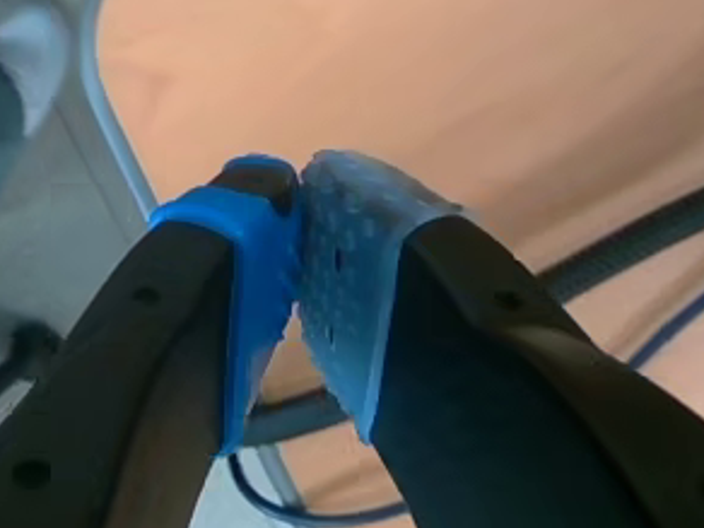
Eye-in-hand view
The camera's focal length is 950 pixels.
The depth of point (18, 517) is 64 millimetres.
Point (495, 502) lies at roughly 92 millimetres from the camera.
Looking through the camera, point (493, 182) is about 344 millimetres away.
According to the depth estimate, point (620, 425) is 78 millimetres from the camera.
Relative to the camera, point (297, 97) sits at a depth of 326 millimetres.
